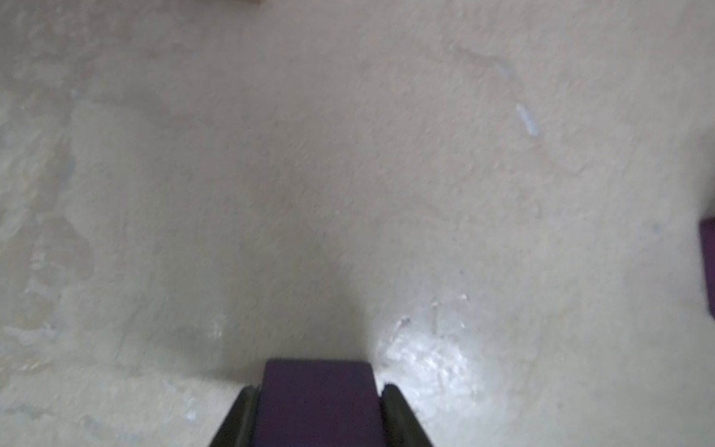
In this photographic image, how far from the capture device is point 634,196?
0.107 meters

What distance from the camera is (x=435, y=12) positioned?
8.8 centimetres

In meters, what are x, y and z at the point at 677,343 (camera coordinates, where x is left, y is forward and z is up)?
(-0.094, 0.120, -0.032)

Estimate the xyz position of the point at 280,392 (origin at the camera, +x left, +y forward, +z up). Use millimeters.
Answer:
(20, 93, -40)

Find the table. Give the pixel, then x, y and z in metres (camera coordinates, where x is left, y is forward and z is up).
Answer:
[324, 162], at (0.009, 0.094, 0.015)

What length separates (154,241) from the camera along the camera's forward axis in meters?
0.094

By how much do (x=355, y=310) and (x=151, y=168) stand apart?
0.066 metres

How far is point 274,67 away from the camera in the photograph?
87mm

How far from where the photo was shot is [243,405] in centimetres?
8.5

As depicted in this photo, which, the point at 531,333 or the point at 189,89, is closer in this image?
the point at 189,89

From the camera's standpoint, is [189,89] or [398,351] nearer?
[189,89]

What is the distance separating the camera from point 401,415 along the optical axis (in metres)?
0.085

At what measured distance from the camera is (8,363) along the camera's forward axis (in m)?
0.098

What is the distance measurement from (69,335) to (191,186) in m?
0.055

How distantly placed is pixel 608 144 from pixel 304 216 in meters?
0.083

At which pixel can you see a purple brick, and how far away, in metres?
(316, 442), 0.081 metres

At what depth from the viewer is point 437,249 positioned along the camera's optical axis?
0.341 ft

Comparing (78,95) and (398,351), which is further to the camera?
(398,351)

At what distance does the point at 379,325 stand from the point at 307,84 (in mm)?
66
